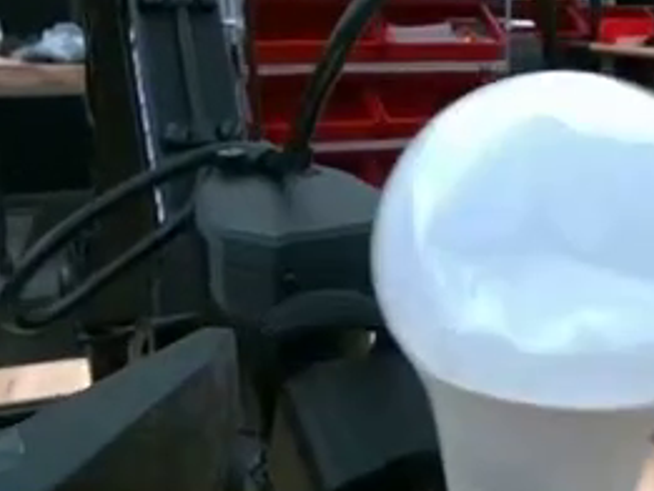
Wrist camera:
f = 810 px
Q: How far does the spot at (409, 61) lie from the point of view of this shot?
A: 3.243 meters
Q: Report the depth value at the spot at (13, 63).
A: 2.234 meters
Q: Camera distance of the spot at (259, 477)?
A: 0.223 meters
Q: Say how far the spot at (349, 241) is from the spot at (409, 61).
A: 3.121 meters
Q: Between the spot at (146, 113) and the spot at (314, 374), what's the distance?
A: 0.195 meters
Q: Quick check: how far is the spot at (259, 477) from the spot at (442, 196)?
A: 0.131 meters
